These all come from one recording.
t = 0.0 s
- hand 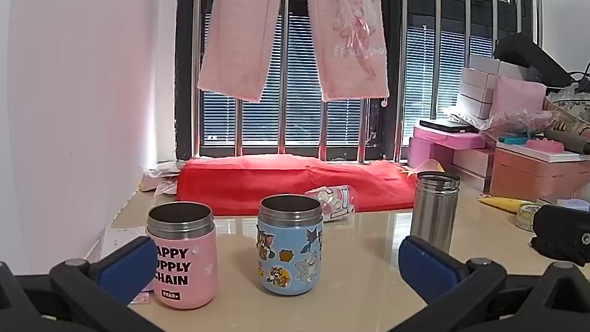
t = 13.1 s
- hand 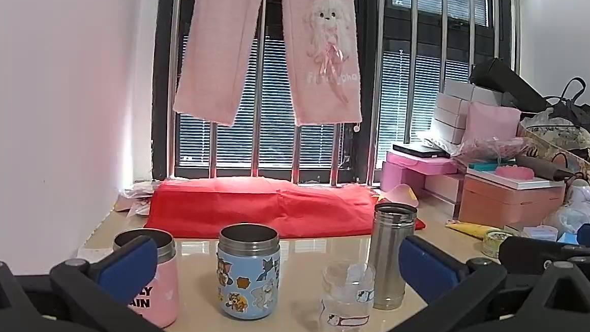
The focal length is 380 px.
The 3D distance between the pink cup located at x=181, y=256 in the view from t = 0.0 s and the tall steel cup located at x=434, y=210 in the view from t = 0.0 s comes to 0.32 metres.
